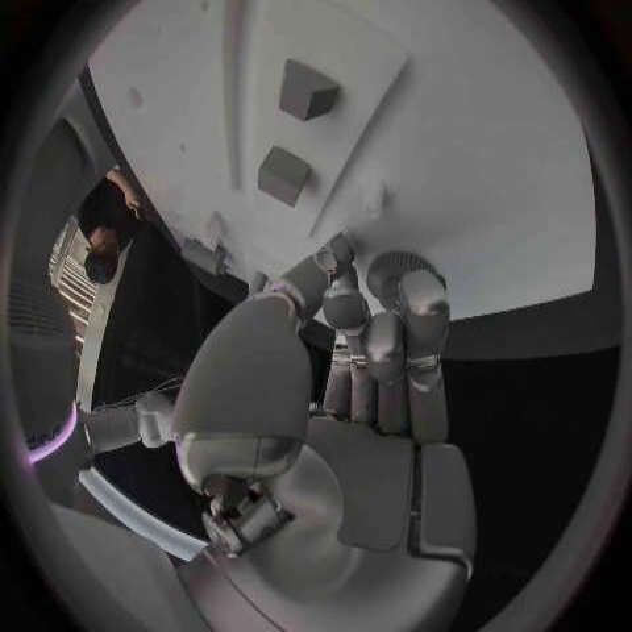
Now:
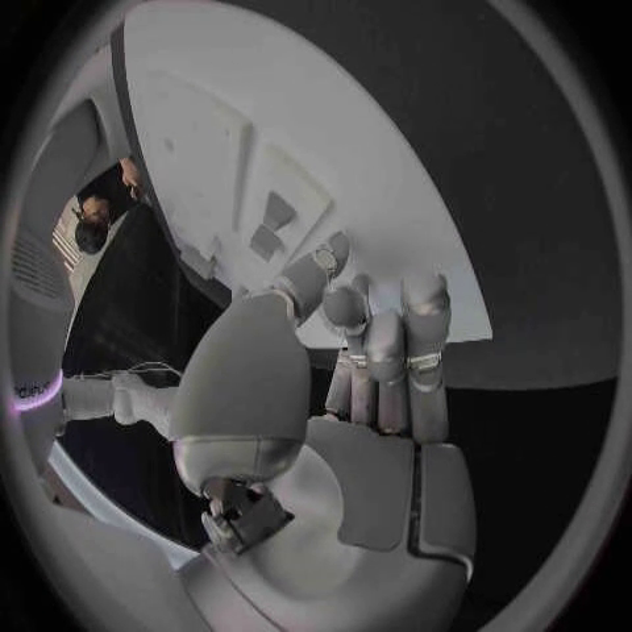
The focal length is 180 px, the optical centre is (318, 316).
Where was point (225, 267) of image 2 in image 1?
[236, 256]
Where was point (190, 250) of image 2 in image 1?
[191, 243]
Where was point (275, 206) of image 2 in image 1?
[298, 76]
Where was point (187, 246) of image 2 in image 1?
[187, 239]
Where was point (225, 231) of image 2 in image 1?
[225, 195]
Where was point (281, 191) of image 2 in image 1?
[305, 57]
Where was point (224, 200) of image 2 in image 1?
[213, 139]
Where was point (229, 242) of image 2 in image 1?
[233, 213]
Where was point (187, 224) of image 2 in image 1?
[180, 208]
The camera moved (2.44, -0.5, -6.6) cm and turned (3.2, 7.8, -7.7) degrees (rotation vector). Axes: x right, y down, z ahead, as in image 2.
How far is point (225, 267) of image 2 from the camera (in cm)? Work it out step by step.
Same point in image 1: (236, 256)
Lens distortion: too large to triangulate
Estimated depth: about 27.9 cm
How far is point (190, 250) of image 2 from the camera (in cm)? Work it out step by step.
Same point in image 1: (191, 243)
Lens distortion: too large to triangulate
Estimated depth: about 25.3 cm
